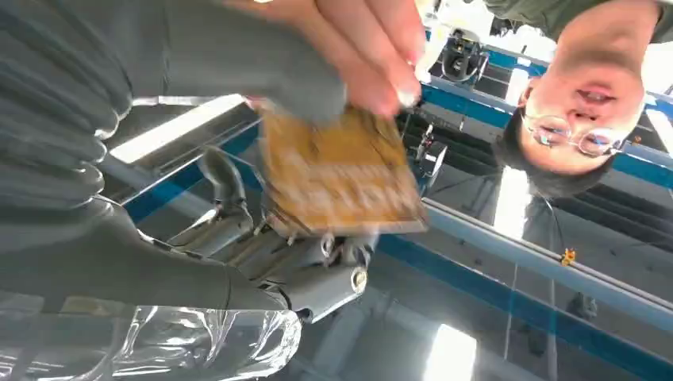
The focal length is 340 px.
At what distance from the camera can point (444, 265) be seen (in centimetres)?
229.6

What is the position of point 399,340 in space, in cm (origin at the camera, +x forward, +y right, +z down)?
(207.3, 37.9, 89.6)

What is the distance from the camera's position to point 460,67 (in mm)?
2016

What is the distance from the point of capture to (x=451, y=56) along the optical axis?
1989 millimetres

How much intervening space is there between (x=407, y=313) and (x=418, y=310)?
8.0 centimetres

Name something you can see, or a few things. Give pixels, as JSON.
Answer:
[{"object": "yellow-brown printed card", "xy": [337, 171]}]

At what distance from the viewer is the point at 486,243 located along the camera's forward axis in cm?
244.2

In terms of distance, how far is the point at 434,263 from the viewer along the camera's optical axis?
7.633 feet

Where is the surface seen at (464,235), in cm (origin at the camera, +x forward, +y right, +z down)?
(249.2, 92.7, 30.8)

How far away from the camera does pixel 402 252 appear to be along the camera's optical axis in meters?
2.40

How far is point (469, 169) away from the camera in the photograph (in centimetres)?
365.4

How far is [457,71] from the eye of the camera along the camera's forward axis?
80.65 inches

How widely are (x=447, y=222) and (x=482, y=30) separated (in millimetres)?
1307
